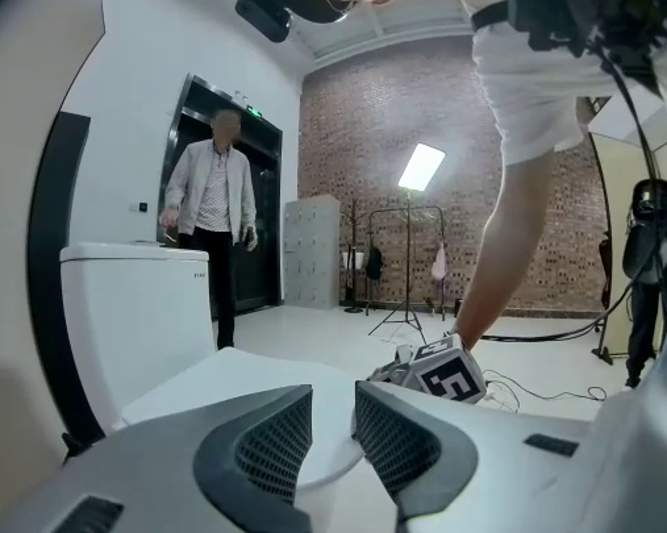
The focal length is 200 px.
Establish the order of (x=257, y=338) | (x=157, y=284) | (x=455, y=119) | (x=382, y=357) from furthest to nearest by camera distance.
(x=455, y=119)
(x=257, y=338)
(x=382, y=357)
(x=157, y=284)

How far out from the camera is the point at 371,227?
10.438ft

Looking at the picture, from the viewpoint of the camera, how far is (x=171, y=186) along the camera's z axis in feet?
3.162

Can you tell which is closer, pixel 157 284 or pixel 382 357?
pixel 157 284

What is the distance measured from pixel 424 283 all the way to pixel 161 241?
134.44 inches

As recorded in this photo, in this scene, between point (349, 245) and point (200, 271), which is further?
point (349, 245)

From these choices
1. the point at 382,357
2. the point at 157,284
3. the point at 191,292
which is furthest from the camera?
the point at 382,357

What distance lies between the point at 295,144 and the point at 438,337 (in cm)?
421.9

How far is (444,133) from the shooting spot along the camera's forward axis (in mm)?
2635

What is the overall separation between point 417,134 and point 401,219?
57.29 inches

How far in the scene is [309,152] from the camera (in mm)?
3736

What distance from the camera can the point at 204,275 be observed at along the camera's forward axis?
1.654 ft

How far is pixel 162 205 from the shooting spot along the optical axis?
1761 millimetres

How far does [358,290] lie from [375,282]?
1.000ft

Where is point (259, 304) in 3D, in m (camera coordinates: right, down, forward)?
(-1.246, 0.630, 3.194)

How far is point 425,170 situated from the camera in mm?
1554

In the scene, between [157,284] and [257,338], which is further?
[257,338]

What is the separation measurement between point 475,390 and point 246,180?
157.8cm

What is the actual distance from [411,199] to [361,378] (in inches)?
106.29

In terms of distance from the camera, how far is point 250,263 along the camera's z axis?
305.5 centimetres

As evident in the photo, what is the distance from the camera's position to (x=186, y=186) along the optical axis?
3.398 ft

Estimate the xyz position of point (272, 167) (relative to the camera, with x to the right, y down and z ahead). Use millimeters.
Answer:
(-1073, -1784, 3352)

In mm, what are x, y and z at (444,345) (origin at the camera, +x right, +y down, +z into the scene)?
(143, 99, 223)
